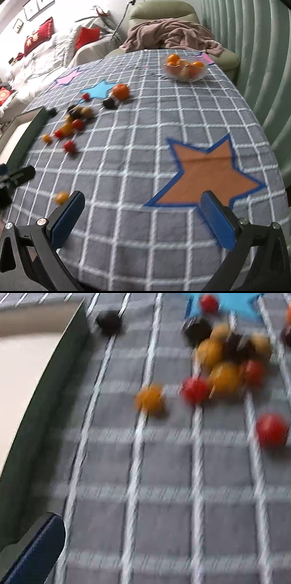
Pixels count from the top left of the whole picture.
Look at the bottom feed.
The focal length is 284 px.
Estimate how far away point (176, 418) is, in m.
0.20
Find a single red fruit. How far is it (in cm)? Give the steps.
Location: (272, 430)
Opposite edges: (272, 413), (272, 446)
Size in pixels = 446 - 413 = 33 px
Actual size ≈ 2.1 cm
Depth = focal length * actual size / size in pixels = 284 * 2.1 / 33 = 18.1 cm
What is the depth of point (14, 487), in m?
0.15
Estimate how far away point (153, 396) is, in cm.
19.4
